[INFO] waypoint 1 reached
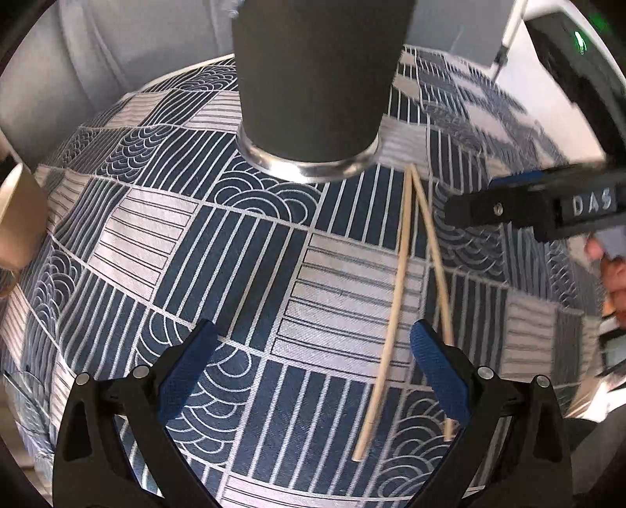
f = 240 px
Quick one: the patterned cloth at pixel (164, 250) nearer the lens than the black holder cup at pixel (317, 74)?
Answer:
No.
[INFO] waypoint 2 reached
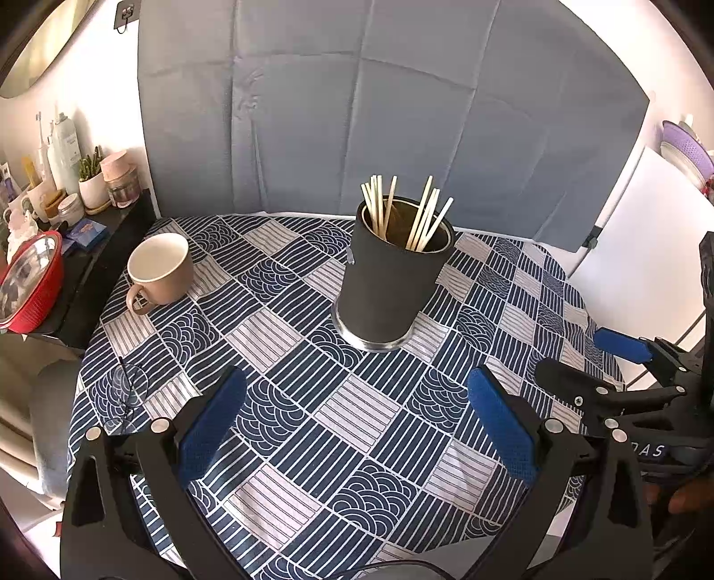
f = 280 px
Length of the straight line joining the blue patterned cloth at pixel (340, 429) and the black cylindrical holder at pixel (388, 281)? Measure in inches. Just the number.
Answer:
6.7
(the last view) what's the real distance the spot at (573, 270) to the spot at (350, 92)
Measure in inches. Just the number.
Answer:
36.3
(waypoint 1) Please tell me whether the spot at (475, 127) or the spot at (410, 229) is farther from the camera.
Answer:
spot at (475, 127)
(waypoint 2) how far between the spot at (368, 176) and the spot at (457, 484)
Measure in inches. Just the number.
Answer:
19.9
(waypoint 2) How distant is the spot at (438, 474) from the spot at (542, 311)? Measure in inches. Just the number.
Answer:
15.8
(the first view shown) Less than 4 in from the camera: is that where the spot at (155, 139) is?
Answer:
No.
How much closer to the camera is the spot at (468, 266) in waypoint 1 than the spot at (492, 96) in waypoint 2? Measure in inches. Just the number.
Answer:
8.1
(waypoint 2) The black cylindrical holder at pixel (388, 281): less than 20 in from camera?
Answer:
Yes.
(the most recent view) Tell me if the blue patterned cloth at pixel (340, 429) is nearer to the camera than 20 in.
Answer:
Yes.
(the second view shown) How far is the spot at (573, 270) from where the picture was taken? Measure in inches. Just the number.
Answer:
29.7
